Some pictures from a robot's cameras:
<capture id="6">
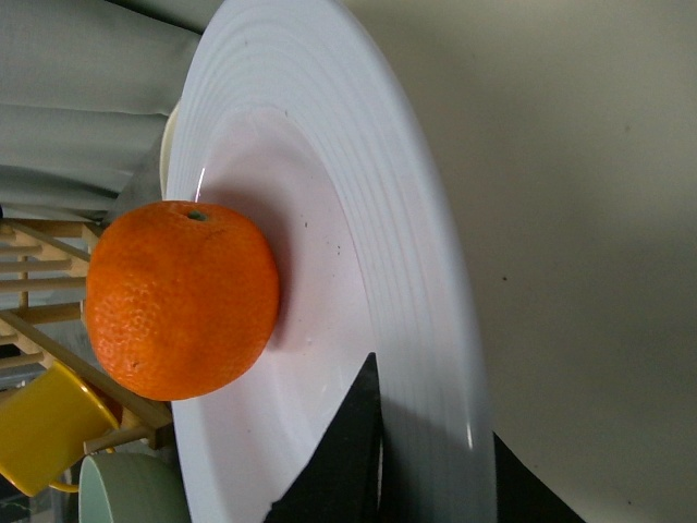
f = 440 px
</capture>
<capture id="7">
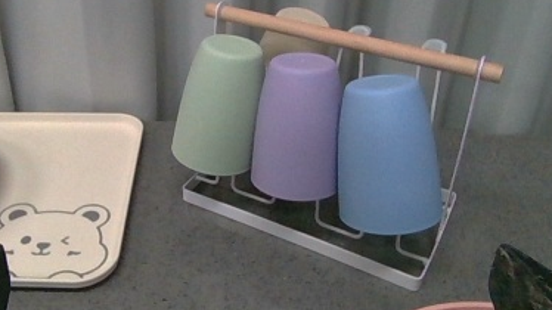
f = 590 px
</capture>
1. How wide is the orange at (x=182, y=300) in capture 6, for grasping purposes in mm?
64
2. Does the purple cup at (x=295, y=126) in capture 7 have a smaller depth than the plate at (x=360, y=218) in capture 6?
no
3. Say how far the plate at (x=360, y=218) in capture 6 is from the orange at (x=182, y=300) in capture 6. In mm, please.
79
